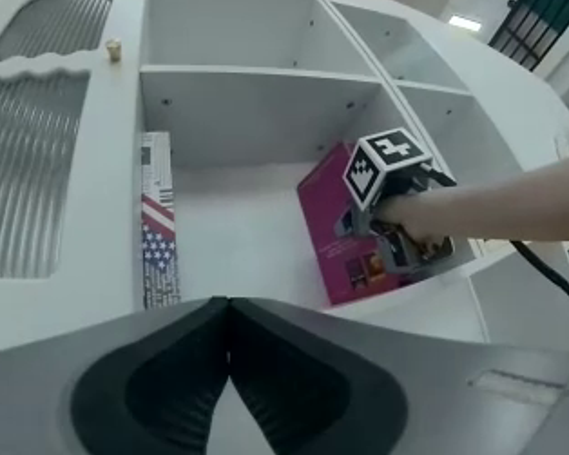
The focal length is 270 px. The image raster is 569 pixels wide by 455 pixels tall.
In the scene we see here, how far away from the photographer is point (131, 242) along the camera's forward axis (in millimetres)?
199

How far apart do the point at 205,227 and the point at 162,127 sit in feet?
0.64

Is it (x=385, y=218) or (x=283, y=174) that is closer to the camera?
(x=385, y=218)

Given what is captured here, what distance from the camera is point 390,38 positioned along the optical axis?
0.66 meters

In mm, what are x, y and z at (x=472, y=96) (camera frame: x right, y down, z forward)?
(432, -262, 530)

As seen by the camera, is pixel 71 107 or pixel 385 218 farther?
pixel 385 218

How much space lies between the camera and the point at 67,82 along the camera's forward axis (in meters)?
0.22

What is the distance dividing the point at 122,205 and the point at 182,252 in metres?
0.26

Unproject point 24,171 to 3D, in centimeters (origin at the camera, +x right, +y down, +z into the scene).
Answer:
(-24.1, -4.1, 18.2)

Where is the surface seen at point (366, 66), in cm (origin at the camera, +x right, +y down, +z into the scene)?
(16.1, -28.1, 44.2)

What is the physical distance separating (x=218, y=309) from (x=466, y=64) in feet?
5.36

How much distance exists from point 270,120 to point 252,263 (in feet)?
0.83

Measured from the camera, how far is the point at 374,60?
44.9 cm

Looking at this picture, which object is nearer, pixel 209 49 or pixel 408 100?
pixel 408 100

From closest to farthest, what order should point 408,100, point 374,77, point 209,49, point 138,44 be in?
1. point 138,44
2. point 374,77
3. point 408,100
4. point 209,49

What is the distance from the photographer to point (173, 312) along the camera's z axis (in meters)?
0.10

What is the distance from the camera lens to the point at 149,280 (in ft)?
0.86

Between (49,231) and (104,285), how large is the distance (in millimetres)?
70

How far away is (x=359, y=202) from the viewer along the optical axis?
1.112 ft

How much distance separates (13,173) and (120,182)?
11.5 centimetres

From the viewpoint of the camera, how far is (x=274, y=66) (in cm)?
66.3

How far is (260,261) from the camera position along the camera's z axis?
0.50 metres

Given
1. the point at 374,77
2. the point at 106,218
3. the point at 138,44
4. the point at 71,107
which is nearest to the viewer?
the point at 106,218
